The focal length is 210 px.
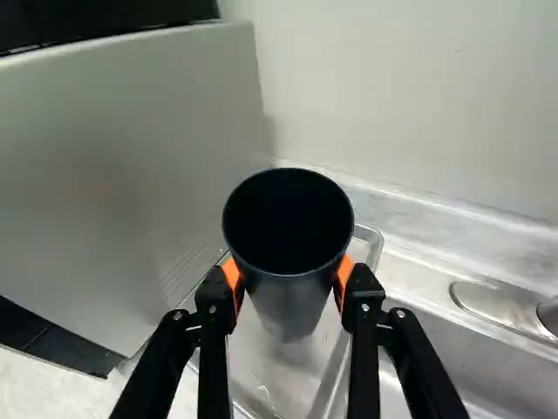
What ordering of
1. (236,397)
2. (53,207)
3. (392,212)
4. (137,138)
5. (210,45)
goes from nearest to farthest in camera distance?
(53,207) → (137,138) → (210,45) → (236,397) → (392,212)

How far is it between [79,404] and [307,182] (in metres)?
0.38

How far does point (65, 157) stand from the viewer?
149 millimetres

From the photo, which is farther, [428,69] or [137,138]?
[428,69]

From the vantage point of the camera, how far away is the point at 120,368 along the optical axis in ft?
0.89

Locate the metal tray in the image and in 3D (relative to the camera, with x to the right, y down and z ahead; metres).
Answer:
[275, 371], at (-0.015, 0.192, 0.261)

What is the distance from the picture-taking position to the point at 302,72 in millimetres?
334

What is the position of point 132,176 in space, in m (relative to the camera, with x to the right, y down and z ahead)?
(-0.145, -0.039, 0.194)

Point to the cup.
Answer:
(290, 301)

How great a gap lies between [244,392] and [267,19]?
1.681ft

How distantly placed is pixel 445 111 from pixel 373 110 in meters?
0.09

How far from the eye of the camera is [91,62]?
145 millimetres

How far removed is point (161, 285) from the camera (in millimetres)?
264

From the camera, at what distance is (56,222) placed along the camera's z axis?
0.507ft

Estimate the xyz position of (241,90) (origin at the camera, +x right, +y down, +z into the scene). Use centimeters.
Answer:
(-6.2, -17.4, 28.1)

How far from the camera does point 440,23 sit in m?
0.23

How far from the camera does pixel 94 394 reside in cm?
25.0

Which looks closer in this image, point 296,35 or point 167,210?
point 167,210

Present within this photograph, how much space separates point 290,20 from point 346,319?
38.9cm
